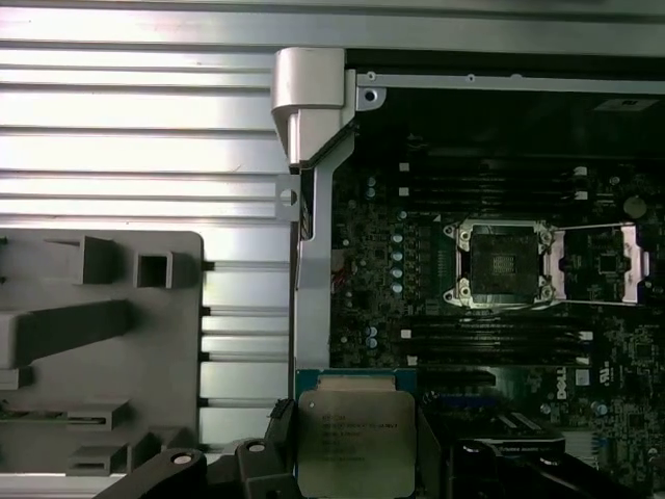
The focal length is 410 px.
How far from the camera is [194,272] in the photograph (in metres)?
0.359

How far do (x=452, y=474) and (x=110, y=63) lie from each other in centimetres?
42.4

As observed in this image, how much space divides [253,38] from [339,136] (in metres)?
0.229

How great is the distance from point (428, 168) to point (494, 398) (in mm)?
200

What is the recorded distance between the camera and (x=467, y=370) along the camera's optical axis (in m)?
0.344

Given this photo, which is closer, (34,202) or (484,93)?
(484,93)

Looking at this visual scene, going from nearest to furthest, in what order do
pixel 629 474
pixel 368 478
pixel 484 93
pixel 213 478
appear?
pixel 213 478
pixel 368 478
pixel 484 93
pixel 629 474

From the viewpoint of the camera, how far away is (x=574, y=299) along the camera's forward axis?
0.348 metres

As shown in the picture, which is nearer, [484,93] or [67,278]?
[484,93]

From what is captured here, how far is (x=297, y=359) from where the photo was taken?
0.194 meters

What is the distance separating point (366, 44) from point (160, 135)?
0.673 feet

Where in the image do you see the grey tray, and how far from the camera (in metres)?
[182, 344], 0.355 metres

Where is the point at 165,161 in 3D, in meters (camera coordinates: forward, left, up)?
(0.369, 0.149, 0.084)

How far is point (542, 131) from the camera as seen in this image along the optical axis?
28.4cm

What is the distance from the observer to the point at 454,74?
0.664ft

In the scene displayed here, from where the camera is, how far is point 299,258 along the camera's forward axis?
210mm

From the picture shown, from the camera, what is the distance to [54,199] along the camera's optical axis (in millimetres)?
367

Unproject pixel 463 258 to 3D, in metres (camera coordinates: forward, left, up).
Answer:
(0.346, -0.112, -0.003)
